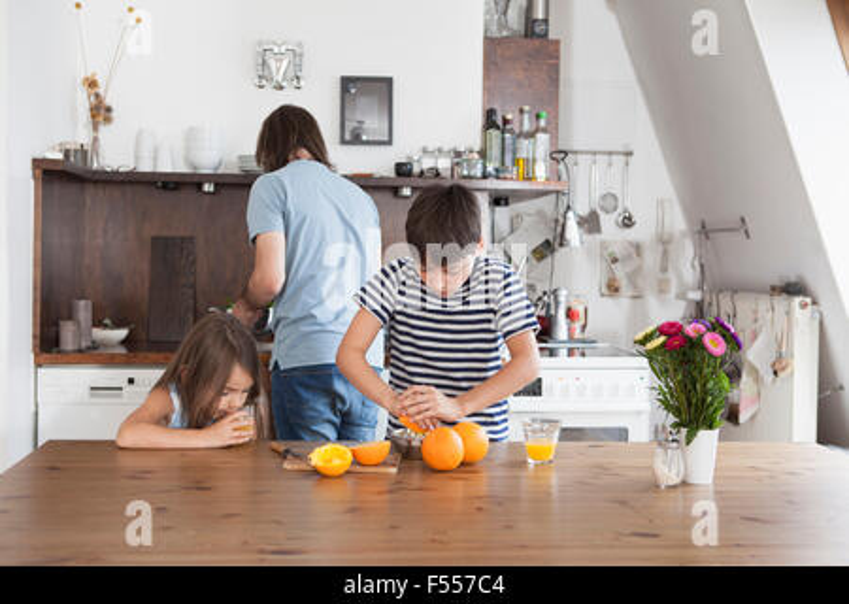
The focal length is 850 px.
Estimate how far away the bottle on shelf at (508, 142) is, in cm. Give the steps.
Edges: (509, 114), (508, 177)
Real span ≈ 26.2 cm
Span in pixels = √((509 − 508)² + (177 − 114)²) = 63 px
Distance from the camera = focal length × real span ÷ span in pixels = 850 × 26.2 ÷ 63 = 353.5 cm
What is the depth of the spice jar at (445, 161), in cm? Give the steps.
Edges: (444, 148), (444, 178)
Real span ≈ 12.2 cm
Span in pixels = 178 − 148 = 30 px
Distance from the camera = focal length × real span ÷ span in pixels = 850 × 12.2 ÷ 30 = 345.7 cm
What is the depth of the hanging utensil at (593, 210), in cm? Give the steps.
Edges: (591, 161), (595, 234)
Real span ≈ 35.4 cm
Span in pixels = √((595 − 591)² + (234 − 161)²) = 73 px
Distance from the camera = focal length × real span ÷ span in pixels = 850 × 35.4 ÷ 73 = 412.2 cm
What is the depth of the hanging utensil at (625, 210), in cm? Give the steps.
Edges: (624, 156), (629, 229)
Real span ≈ 35.8 cm
Span in pixels = √((629 − 624)² + (229 − 156)²) = 73 px
Distance from the camera = focal length × real span ÷ span in pixels = 850 × 35.8 ÷ 73 = 416.8 cm
